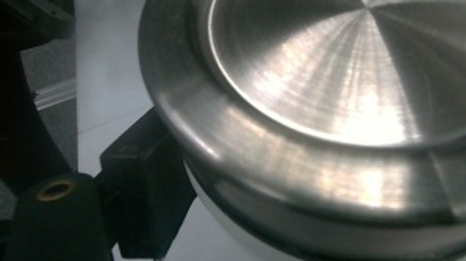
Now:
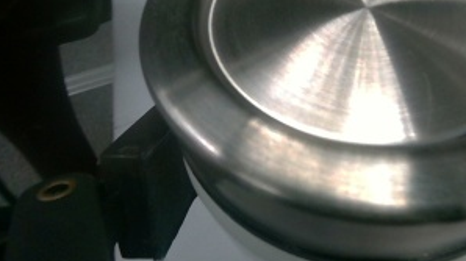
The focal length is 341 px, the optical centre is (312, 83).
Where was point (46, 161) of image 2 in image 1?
[15, 175]
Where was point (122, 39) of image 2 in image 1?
[85, 45]
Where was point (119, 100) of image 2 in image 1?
[82, 107]
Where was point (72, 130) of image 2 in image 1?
[42, 142]
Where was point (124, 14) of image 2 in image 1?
[86, 20]
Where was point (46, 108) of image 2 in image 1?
[10, 120]
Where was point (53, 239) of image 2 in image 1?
on the gripper
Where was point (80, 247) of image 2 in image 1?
on the gripper
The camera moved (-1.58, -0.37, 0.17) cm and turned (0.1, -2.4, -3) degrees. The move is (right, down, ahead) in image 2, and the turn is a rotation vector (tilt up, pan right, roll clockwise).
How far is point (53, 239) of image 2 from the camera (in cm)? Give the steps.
Same point in image 1: it moves with the camera, so can't triangulate
Estimated depth ~ 5.2 cm
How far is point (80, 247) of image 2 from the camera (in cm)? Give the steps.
Same point in image 1: it moves with the camera, so can't triangulate
Estimated depth ~ 5.1 cm
